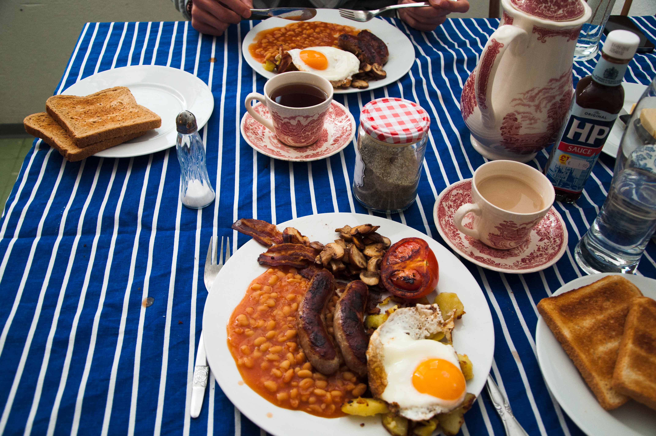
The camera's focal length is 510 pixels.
- depth of the hp sauce bottle
- ~505 millimeters
- closer to camera: the point at [372, 90] or the silver fork @ [201, 353]?
- the silver fork @ [201, 353]
- Need depth of the second plate of breakfast @ [330, 50] from the camera.
- ~723 millimeters
